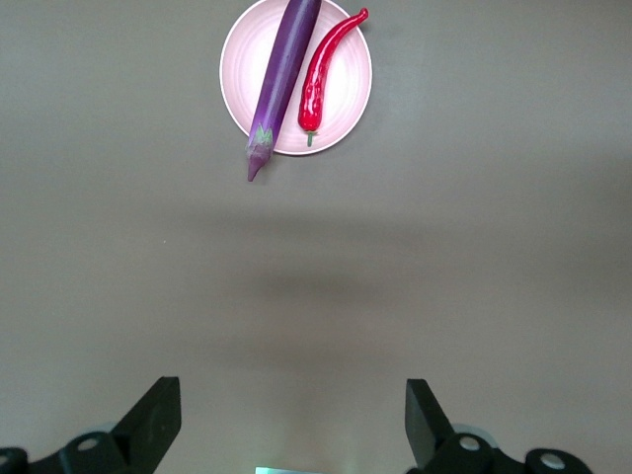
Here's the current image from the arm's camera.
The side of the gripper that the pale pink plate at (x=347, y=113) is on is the right.
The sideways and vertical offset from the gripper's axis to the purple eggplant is 3.8 centimetres left and 22.8 centimetres up.
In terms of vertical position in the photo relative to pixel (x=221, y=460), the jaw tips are further up.
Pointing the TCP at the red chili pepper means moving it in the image up.
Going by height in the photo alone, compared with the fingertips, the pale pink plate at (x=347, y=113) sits higher.
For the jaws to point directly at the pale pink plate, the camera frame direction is up.
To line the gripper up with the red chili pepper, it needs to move 1.7 centimetres right.
